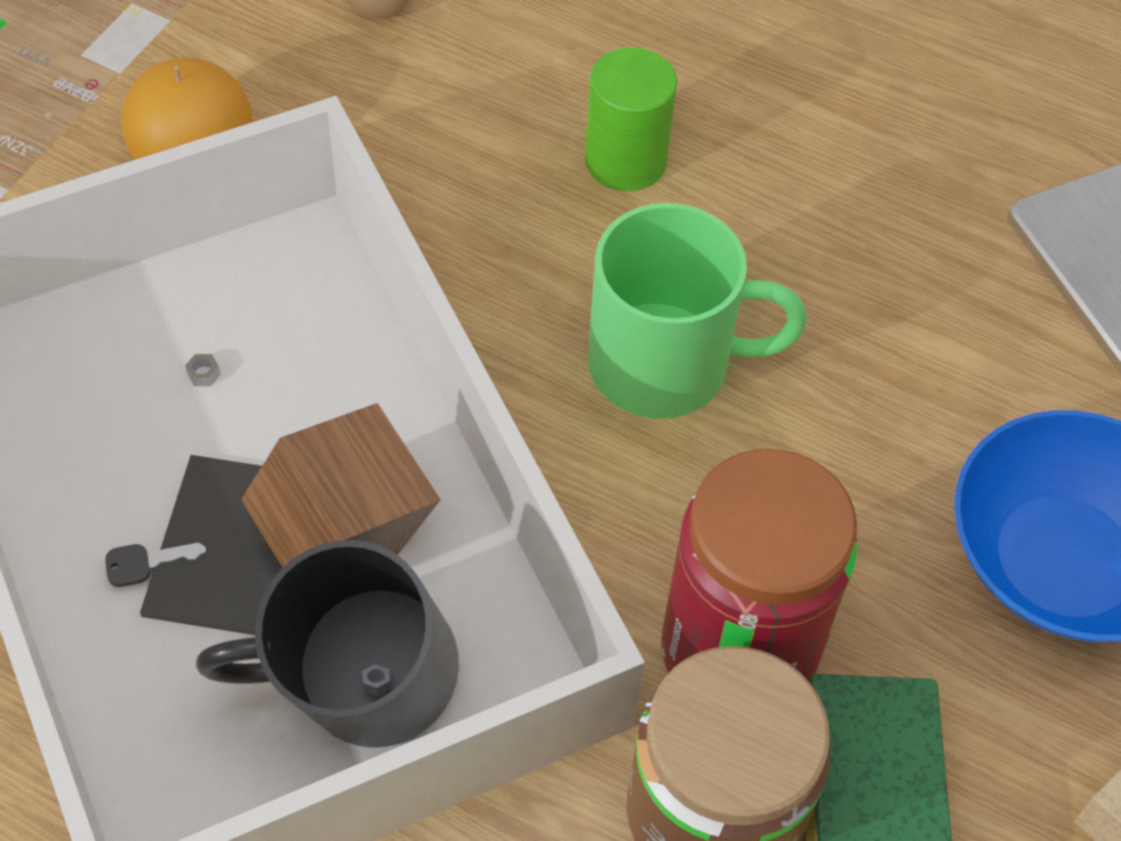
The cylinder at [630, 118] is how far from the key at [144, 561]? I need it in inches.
14.3 inches
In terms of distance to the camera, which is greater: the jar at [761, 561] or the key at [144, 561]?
The key
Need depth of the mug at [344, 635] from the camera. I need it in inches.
34.6 inches
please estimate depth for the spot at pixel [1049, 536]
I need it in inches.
37.0 inches
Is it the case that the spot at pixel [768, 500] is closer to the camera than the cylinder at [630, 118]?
Yes
